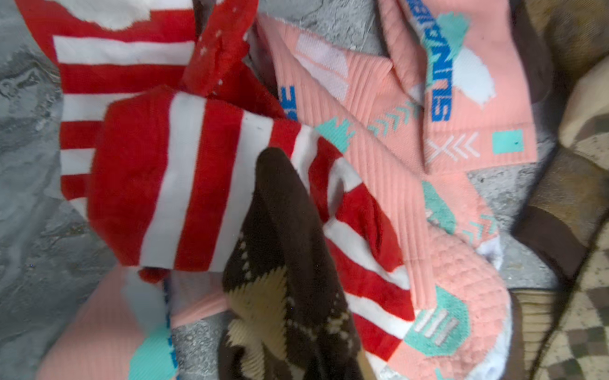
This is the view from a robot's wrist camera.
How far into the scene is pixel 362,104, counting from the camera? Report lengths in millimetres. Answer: 205 mm.
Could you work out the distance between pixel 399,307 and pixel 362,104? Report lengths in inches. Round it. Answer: Roughly 5 in.
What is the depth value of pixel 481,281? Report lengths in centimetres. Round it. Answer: About 17 cm from the camera.
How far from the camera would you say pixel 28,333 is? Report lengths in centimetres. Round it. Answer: Approximately 20 cm.
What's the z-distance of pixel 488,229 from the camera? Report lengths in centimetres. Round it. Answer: 20 cm or so.
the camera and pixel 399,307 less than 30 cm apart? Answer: yep
